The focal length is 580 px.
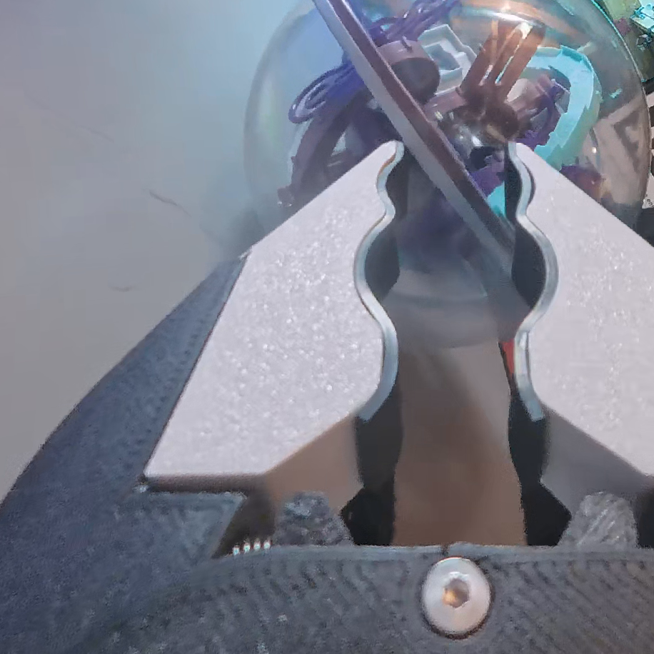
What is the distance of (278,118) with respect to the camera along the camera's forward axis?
0.168m

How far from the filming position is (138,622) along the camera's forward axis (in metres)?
0.060

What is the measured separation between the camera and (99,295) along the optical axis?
0.167 m

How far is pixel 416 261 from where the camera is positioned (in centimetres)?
15.3

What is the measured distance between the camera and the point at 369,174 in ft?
0.374

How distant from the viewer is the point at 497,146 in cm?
14.1
